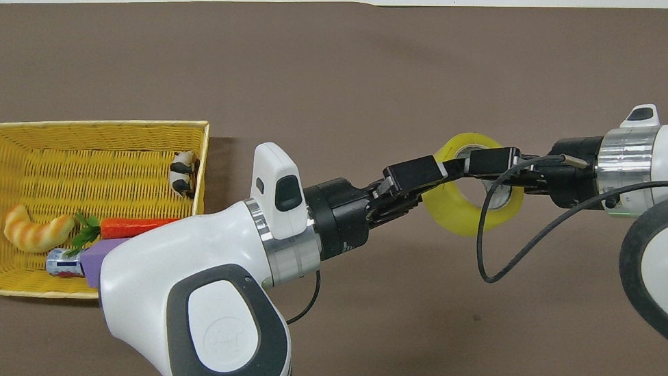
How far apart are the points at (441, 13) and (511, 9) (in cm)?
14.1
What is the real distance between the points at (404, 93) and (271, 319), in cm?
60.8
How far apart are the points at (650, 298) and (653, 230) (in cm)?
4.7
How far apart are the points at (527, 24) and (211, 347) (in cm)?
83.0
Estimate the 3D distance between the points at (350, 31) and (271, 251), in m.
0.622
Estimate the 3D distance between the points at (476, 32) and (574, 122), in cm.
25.9
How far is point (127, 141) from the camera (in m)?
0.852
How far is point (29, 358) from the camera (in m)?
0.822
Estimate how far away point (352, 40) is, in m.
0.923
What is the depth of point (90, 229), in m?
0.820
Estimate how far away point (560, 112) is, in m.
0.901
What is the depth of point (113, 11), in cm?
92.8
